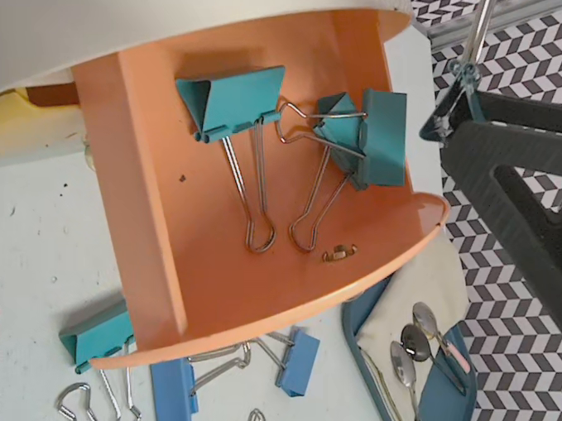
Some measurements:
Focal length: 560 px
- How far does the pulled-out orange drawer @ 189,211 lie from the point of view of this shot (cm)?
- 24 centimetres.
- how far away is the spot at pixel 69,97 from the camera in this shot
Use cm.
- 20 centimetres.
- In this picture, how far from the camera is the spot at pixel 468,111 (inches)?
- 8 inches.
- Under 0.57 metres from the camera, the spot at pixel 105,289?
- Yes.
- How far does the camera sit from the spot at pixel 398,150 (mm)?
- 320 millimetres.
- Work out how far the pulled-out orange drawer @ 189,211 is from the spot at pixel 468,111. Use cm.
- 12 centimetres.
